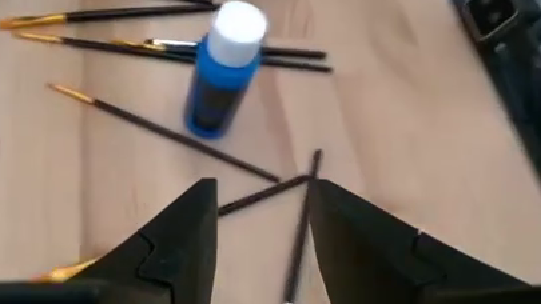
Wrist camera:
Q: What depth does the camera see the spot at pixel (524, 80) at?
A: Approximately 14.7 inches.
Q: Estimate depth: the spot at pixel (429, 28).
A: Maybe 15.4 inches.
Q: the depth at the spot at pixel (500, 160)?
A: The spot at pixel (500, 160) sits about 13.7 inches away.
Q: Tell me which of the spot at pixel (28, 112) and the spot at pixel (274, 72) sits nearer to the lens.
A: It's the spot at pixel (28, 112).
